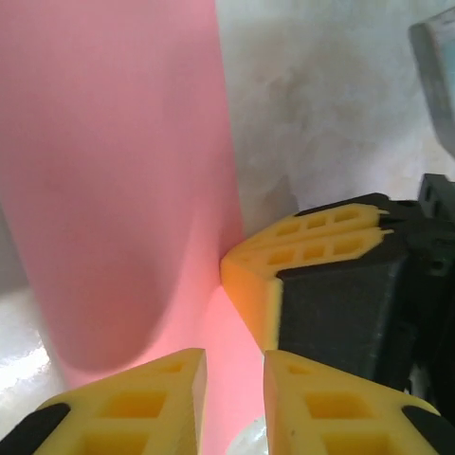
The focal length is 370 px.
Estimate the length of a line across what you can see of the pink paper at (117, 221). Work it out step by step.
Actual span ≈ 8.0 cm
Endpoints: (13, 235), (238, 206)
Apparent span = √((238 - 13)² + (235 - 206)²) = 227 px
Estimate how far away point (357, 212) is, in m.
0.14
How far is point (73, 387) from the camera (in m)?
0.12
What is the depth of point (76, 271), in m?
0.12
